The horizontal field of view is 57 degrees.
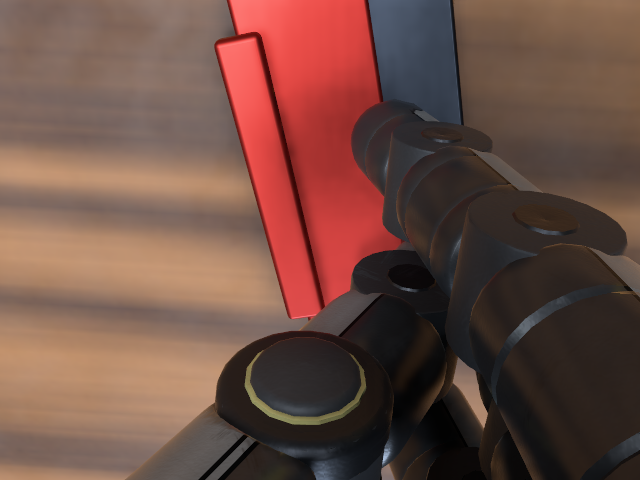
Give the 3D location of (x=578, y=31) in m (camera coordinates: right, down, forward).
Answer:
(0.076, -0.062, 0.175)

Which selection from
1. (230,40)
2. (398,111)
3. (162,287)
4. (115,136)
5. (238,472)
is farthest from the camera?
(162,287)

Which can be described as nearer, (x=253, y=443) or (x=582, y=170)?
(x=253, y=443)

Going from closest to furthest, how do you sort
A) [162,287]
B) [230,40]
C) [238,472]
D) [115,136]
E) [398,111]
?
[238,472] < [398,111] < [230,40] < [115,136] < [162,287]

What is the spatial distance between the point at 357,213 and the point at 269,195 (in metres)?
0.031

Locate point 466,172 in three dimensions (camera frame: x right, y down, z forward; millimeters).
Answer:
(26, -12, 106)

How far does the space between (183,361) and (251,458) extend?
0.549 ft

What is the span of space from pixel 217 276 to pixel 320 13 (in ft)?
0.331

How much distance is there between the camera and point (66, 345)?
9.38 inches

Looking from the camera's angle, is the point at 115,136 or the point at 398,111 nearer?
the point at 398,111

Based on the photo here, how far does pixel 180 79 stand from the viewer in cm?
18.6

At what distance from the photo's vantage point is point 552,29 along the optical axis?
0.175 m

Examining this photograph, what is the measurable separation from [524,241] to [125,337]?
190mm

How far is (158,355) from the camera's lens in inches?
9.41

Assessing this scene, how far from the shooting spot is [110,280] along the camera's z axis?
0.223 metres

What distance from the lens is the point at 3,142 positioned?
0.198 meters

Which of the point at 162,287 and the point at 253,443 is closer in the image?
the point at 253,443

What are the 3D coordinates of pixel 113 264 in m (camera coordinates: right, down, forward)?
(-0.076, 0.009, 0.219)

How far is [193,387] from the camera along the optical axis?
0.247 m

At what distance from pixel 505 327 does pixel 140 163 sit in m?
0.155

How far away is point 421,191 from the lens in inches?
4.35

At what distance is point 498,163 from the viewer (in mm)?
113

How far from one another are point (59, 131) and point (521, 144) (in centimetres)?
15.1
